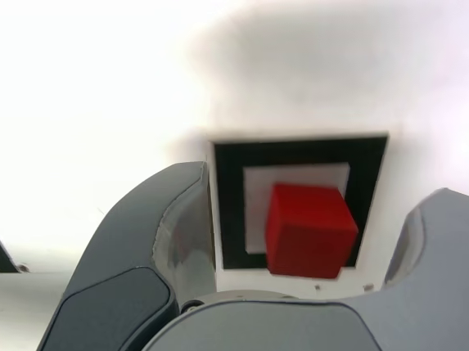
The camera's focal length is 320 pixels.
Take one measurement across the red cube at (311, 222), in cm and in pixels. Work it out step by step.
Actual span ≈ 5.4 cm
Edges: (308, 277), (314, 186)
Span in the image = √((314 - 308)² + (277 - 186)²) = 91 px
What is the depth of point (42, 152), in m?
0.196
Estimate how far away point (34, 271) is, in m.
0.262
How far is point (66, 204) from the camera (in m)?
0.219
